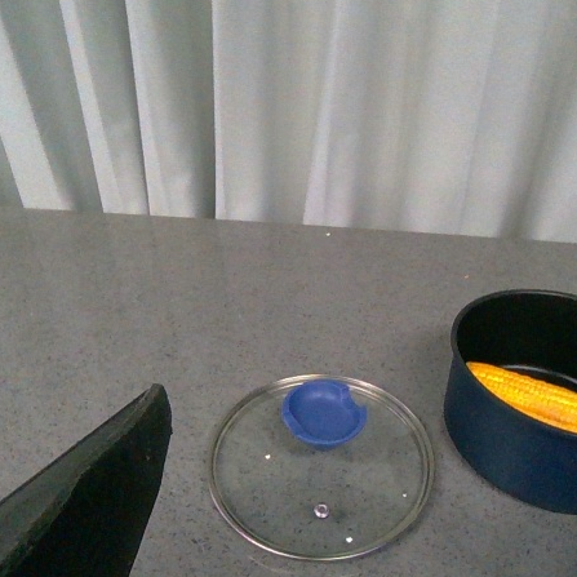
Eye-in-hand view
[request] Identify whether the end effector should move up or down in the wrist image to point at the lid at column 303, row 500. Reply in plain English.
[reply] For the jaws to point directly at the lid at column 303, row 500, the camera frame direction is down.
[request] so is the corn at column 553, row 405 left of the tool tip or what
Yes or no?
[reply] no
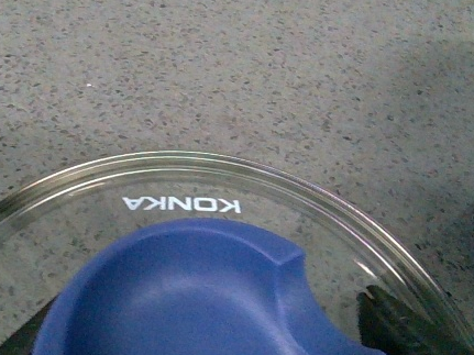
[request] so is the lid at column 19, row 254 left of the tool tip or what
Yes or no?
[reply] yes
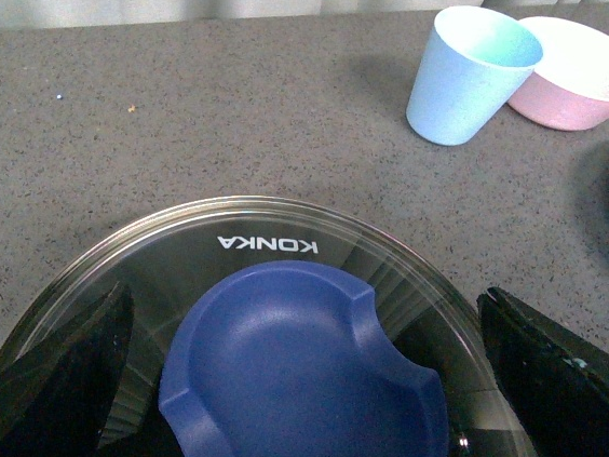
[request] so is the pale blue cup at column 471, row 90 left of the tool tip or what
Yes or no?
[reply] no
